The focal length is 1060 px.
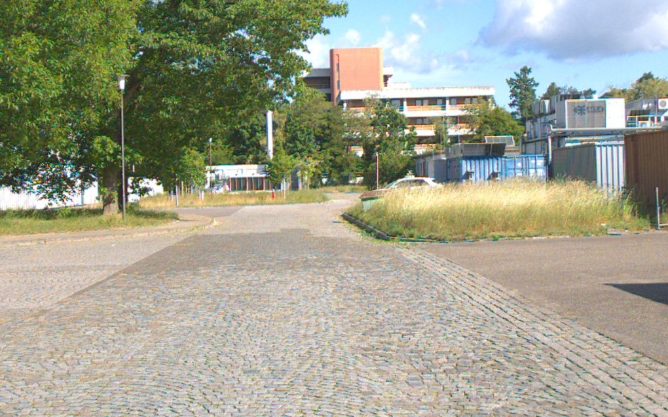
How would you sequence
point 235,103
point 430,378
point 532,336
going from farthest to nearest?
point 235,103, point 532,336, point 430,378

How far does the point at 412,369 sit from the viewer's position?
351 inches

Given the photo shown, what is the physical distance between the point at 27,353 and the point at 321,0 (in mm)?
32399

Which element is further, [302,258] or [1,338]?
[302,258]

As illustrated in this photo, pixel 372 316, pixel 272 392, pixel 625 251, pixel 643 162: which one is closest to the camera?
pixel 272 392

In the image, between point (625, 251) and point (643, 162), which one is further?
point (643, 162)

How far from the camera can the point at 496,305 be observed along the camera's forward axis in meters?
13.6

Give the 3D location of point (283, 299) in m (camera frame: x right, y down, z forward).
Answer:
(-0.68, 1.16, 14.19)

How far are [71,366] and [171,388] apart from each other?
152 centimetres

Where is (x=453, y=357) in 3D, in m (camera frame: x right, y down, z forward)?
(1.05, 1.26, 9.44)

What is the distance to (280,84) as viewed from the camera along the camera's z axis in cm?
4334

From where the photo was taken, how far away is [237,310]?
42.4 ft

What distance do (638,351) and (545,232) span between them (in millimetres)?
17392

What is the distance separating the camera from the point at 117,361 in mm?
9358

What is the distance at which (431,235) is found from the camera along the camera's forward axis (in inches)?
1102

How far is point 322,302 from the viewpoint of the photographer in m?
13.9

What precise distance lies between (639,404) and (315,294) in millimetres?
7558

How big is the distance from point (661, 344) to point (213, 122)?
113 feet

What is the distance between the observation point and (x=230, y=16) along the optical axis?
4067 cm

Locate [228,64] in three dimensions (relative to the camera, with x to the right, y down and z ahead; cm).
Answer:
(-412, -538, 4112)

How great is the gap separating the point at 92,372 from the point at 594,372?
414 centimetres

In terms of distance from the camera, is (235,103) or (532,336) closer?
(532,336)

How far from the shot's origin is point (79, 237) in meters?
33.2
